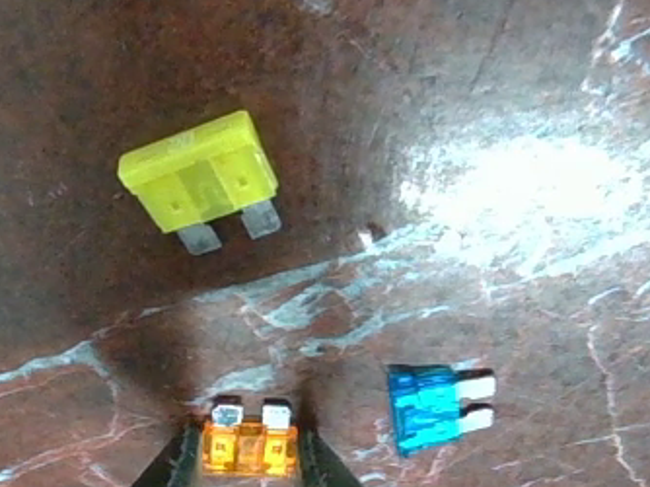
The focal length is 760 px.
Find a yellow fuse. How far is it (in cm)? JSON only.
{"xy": [203, 174], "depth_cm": 10.3}
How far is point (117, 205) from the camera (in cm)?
11.0
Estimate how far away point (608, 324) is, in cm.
12.7
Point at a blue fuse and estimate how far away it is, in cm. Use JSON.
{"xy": [429, 417], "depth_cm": 13.9}
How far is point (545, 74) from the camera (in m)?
0.096
